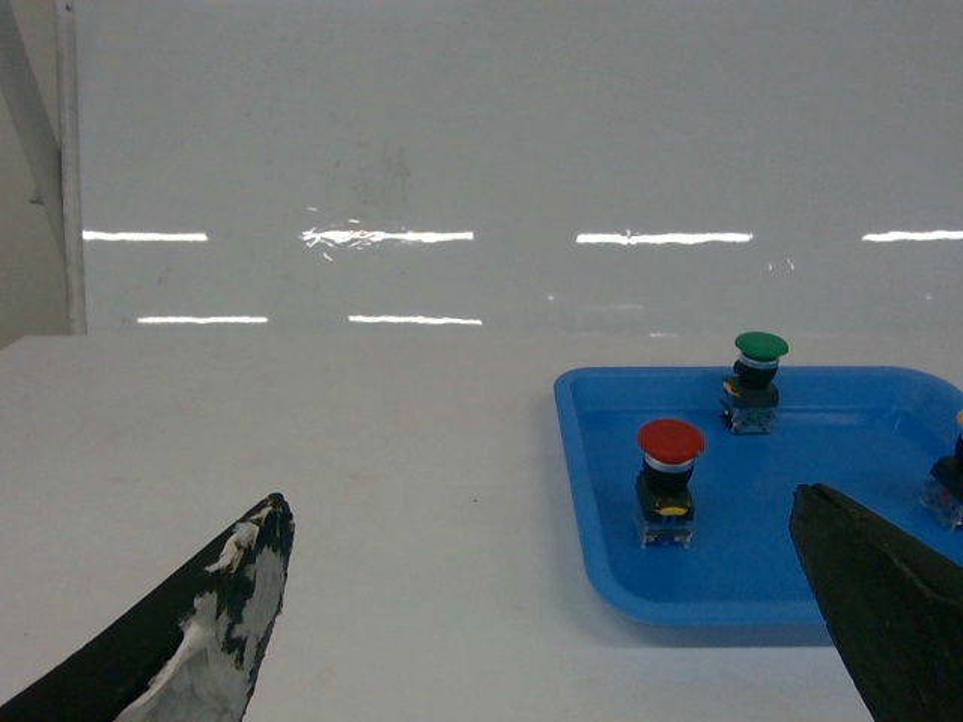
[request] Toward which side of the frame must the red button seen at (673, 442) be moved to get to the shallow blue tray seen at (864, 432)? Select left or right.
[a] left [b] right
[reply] b
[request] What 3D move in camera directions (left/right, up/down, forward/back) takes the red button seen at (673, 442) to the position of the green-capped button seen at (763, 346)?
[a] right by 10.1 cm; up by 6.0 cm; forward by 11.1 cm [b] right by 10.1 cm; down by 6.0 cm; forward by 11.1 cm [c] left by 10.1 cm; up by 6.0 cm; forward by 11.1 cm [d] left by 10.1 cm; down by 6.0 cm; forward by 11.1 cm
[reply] a
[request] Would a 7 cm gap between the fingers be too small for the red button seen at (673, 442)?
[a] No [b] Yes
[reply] a
